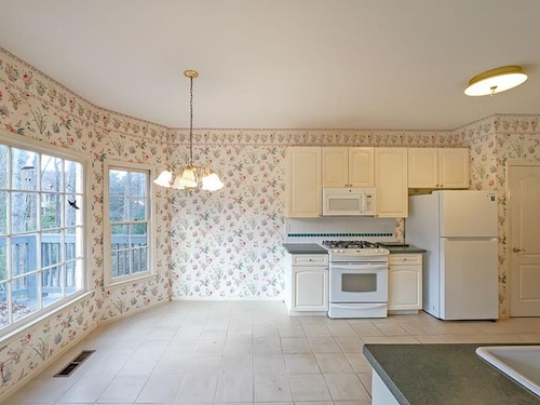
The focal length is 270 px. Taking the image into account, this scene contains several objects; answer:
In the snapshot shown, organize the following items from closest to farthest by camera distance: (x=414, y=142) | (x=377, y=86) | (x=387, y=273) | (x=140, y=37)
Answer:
(x=140, y=37), (x=377, y=86), (x=387, y=273), (x=414, y=142)

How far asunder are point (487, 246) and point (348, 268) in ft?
5.54

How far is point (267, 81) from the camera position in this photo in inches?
102

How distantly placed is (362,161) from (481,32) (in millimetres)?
2061

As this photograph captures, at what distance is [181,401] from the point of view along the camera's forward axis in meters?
1.95

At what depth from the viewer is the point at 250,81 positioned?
2.59m

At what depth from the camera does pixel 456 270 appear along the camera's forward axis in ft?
11.4

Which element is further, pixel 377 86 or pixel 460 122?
pixel 460 122

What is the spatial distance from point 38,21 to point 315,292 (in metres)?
3.66

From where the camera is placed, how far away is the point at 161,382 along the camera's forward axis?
7.05 feet

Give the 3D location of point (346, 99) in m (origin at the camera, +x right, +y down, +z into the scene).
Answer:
(0.82, -1.11, 3.08)

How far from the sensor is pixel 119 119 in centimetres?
339

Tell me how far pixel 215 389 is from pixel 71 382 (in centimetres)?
119

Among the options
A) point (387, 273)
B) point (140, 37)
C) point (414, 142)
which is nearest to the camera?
point (140, 37)

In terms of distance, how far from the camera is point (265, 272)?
4.11 m

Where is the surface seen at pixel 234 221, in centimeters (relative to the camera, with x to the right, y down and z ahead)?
(-54, 30, 409)

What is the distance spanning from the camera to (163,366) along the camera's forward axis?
237cm

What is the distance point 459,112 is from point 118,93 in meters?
3.97

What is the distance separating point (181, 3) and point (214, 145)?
2.51 metres

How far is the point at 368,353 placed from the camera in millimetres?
1177

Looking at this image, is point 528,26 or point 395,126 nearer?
point 528,26

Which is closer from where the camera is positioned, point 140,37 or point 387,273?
point 140,37

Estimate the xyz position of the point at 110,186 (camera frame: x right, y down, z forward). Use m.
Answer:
(-2.01, -0.20, 3.35)
